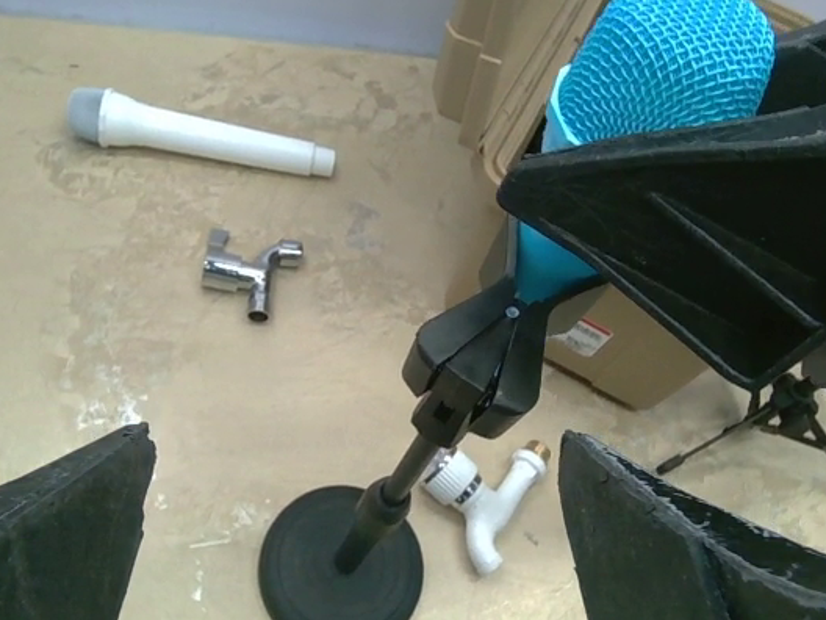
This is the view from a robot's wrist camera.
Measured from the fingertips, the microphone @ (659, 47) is 4.2 in away.
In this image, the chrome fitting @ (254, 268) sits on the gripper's left.
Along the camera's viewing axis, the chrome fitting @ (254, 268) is 21.2 in out.
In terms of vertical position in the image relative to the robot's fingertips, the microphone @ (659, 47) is further up.
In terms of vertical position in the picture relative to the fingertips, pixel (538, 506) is further down.
